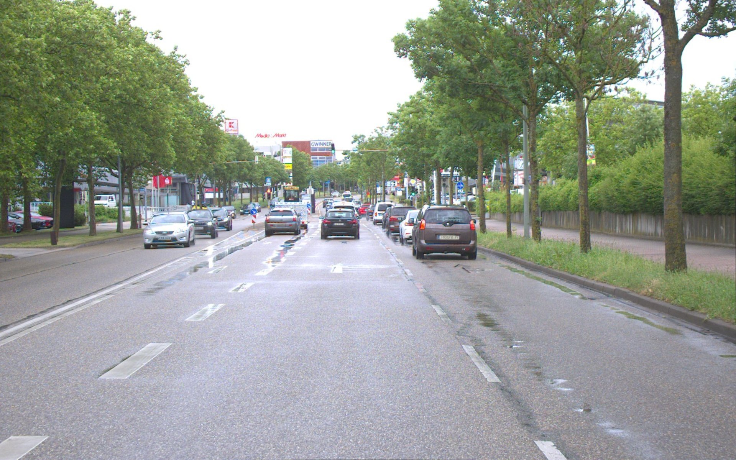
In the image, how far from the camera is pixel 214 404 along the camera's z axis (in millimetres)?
10222

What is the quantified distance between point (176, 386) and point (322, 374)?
1.53 m

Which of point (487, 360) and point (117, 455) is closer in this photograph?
point (117, 455)

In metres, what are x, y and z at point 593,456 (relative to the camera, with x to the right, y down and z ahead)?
(1.44, 1.45, 8.32)

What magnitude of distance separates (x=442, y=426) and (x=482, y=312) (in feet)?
32.8

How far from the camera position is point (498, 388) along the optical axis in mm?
11290

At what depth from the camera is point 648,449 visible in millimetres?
8525

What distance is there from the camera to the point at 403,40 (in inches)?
1560

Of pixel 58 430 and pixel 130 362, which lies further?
pixel 130 362

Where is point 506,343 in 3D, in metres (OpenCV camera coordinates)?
(1.63, 1.35, 15.15)

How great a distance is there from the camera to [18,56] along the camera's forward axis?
128 feet

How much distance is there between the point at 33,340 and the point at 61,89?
33.4 metres

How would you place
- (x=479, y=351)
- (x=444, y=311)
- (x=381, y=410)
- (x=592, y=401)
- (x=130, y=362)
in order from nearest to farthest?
(x=381, y=410)
(x=592, y=401)
(x=130, y=362)
(x=479, y=351)
(x=444, y=311)

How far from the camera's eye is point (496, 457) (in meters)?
8.11

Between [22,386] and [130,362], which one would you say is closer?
[22,386]

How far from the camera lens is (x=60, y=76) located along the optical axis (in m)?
40.9

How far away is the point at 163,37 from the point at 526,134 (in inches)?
1434

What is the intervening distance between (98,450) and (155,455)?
1.38ft

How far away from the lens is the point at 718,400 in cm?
1063

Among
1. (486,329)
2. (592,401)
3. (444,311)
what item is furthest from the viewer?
(444,311)

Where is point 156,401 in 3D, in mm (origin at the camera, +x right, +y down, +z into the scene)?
(-1663, 1392, 10466)

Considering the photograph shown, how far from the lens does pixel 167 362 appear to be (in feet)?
42.7

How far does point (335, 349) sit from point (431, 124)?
2254 inches
